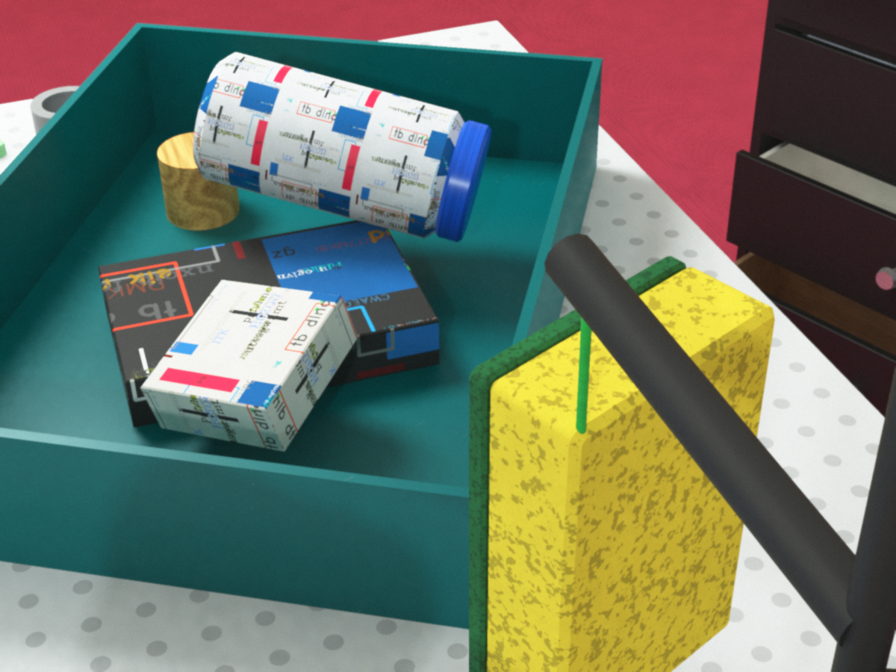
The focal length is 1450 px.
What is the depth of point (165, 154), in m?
0.85
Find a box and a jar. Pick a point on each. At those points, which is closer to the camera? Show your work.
Box: pixel (251, 364), depth ≈ 66.4 cm
Jar: pixel (340, 147), depth ≈ 76.0 cm
Comparison: 66.4 < 76.0
Closer to the camera: box
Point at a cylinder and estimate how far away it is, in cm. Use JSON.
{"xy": [192, 190], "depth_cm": 84.6}
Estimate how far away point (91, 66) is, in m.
2.81
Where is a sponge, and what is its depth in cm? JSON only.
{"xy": [608, 497], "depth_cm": 33.0}
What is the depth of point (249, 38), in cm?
91.4
